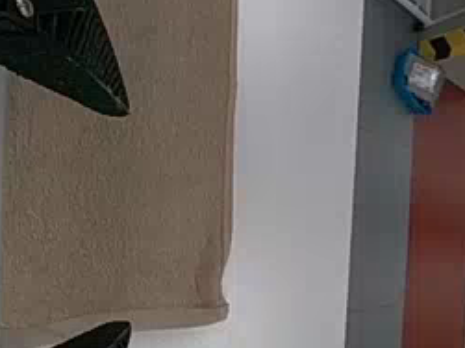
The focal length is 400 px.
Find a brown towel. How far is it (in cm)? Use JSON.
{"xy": [117, 184], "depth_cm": 29.1}
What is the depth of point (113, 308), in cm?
28.9
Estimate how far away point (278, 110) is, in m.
0.395
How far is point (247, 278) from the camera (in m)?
0.372
